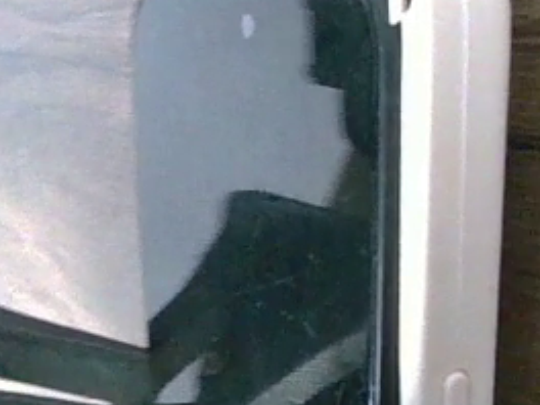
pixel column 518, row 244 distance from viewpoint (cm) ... 9.2
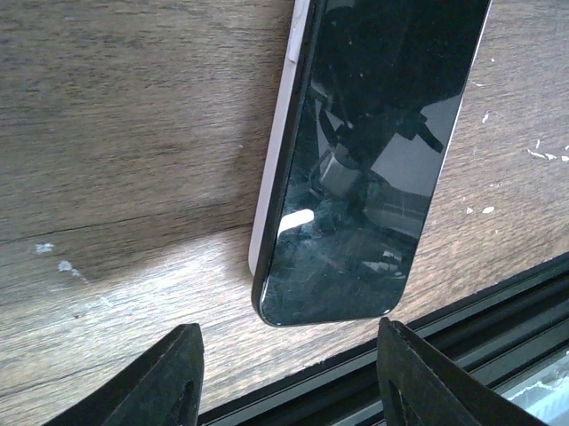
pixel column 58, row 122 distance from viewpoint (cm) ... 9.8
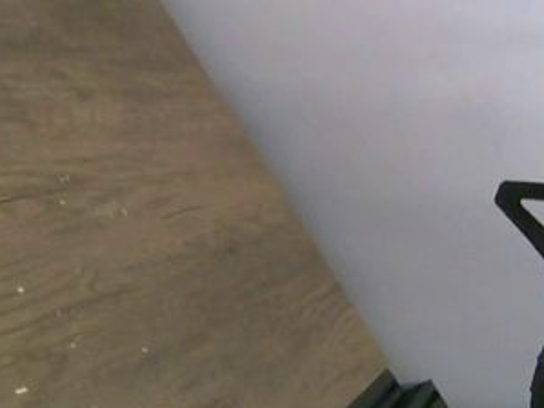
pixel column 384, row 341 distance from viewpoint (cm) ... 92.6
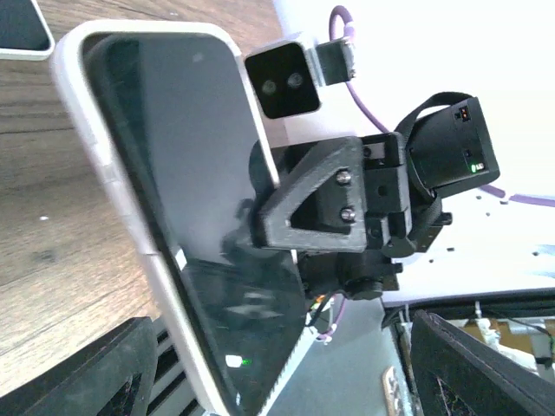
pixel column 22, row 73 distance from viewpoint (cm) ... 25.4
